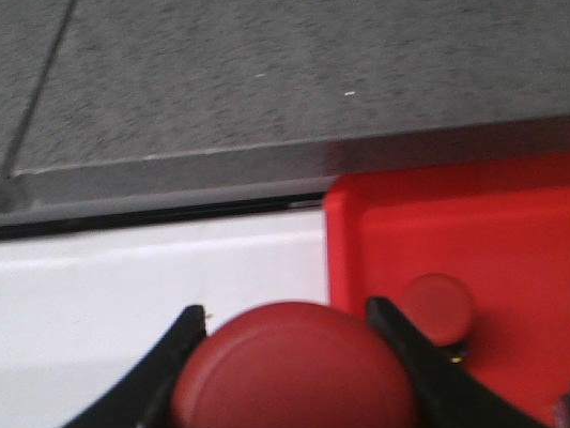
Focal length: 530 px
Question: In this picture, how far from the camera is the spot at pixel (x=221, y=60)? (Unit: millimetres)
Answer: 374 mm

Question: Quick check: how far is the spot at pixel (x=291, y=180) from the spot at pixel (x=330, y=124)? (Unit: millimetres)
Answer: 53 mm

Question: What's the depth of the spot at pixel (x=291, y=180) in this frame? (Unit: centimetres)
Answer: 36.2 cm

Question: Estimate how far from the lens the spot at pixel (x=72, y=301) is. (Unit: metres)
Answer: 0.404 m

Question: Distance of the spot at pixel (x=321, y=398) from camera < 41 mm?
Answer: No

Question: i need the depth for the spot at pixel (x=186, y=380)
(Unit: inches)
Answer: 3.4 in

